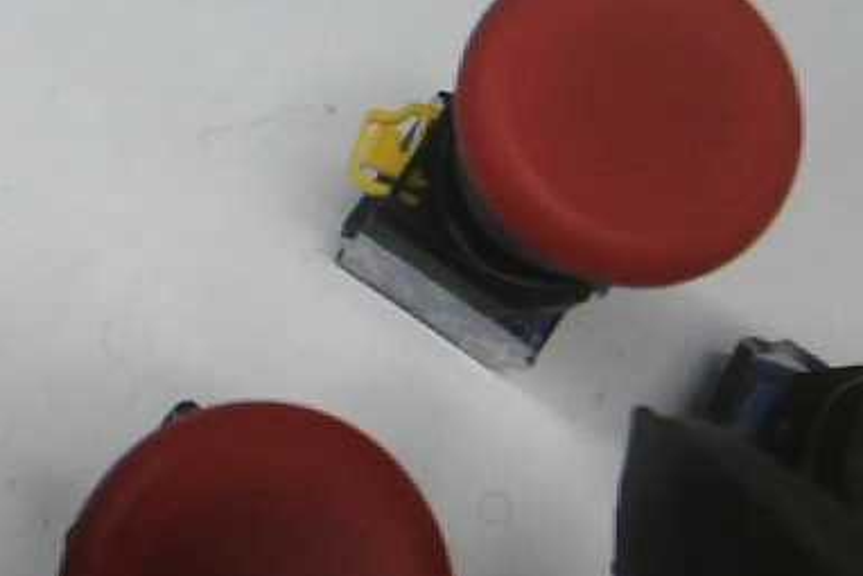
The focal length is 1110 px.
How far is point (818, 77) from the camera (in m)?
0.207
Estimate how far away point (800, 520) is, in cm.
8.5
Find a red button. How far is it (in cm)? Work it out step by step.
Pixel: (626, 109)
Edge pixels: (455, 116), (798, 116)
Span in the image = 798 - 455 = 343 px
Actual span ≈ 3.8 cm
Depth = focal length × actual span / span in the image = 1110 × 3.8 / 343 = 12.3 cm
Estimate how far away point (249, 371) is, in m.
0.186
